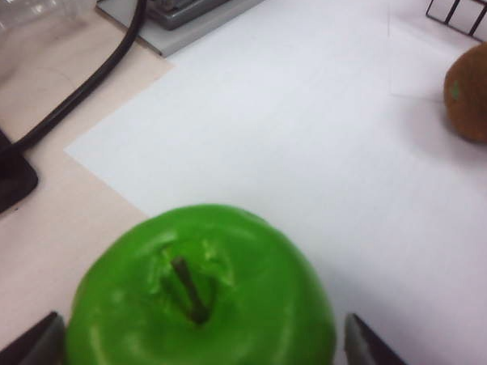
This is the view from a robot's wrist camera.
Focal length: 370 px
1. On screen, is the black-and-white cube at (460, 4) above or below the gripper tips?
above
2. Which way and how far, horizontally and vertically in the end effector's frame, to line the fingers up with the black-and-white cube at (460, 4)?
right by 0.164 metres, up by 0.057 metres
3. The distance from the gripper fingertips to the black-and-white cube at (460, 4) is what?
0.282 metres
